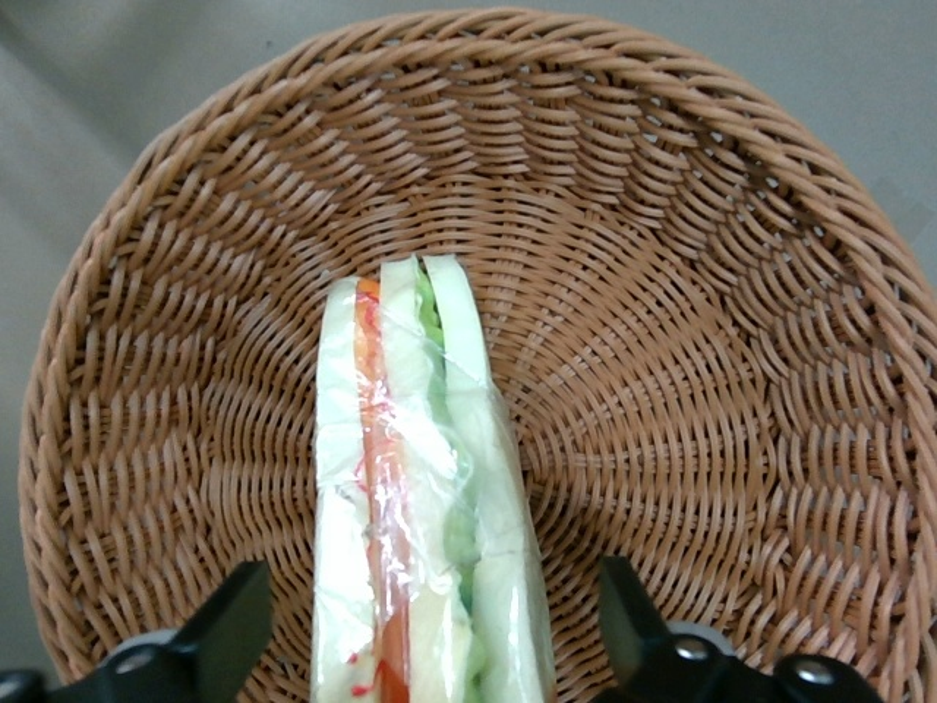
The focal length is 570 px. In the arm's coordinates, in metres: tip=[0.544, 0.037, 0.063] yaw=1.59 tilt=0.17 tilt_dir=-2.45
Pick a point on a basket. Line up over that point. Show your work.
Basket: pixel (707, 311)
Going straight down, the gripper lands at: (430, 541)
Gap right in the image ≈ 0.092 m
Gap up in the image ≈ 0.067 m
Image right, in the arm's axes = (cos(yaw), sin(yaw)) = (cos(1.59), sin(1.59)) = (-0.019, 1.000)
Image up, in the arm's axes = (-sin(yaw), cos(yaw)) = (-1.000, -0.019)
Move = gap right · image right + gap up · image up = 0.092 · (-0.019, 1.000) + 0.067 · (-1.000, -0.019) = (-0.069, 0.091) m
Goal = tip + move = (0.544, 0.037) + (-0.069, 0.091) = (0.475, 0.128) m
Distance to move = √((-0.069)² + 0.091²) = 0.114 m
Lined up already (within 0.02 m)? 0.114 ≥ 0.02, so no
